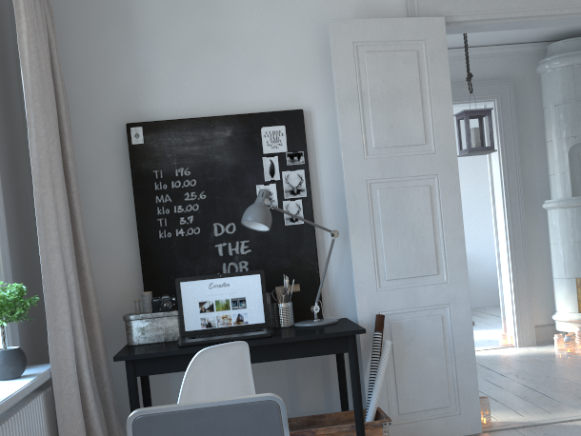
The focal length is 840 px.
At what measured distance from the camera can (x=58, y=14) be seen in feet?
15.2

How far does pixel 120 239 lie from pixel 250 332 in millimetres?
985

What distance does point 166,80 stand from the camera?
4653 mm

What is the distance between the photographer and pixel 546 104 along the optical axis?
7638mm

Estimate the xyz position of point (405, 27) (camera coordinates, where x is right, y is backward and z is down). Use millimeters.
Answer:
(625, -4647, -1034)

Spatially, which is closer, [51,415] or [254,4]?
[51,415]

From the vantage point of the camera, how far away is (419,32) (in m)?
4.66

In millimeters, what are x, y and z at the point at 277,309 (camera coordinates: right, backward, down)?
(-66, -4341, 474)

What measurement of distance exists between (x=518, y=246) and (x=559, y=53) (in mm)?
1758

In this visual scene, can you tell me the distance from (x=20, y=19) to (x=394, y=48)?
6.38 ft

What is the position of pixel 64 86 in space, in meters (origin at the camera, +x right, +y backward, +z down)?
(-1.17, -4.51, -0.68)

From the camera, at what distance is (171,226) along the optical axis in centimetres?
457

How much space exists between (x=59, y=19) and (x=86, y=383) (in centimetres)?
198

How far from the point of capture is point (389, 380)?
454cm

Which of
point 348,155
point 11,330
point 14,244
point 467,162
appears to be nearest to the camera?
point 11,330

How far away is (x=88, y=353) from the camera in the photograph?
4077mm

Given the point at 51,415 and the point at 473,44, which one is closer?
the point at 51,415

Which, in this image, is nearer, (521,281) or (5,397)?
(5,397)

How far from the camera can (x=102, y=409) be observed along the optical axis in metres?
4.12

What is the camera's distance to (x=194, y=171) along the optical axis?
181 inches

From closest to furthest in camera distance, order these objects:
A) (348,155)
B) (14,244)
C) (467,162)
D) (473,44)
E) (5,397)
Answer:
(5,397), (14,244), (348,155), (473,44), (467,162)

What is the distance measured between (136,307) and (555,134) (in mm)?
4648

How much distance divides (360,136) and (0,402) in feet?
7.89
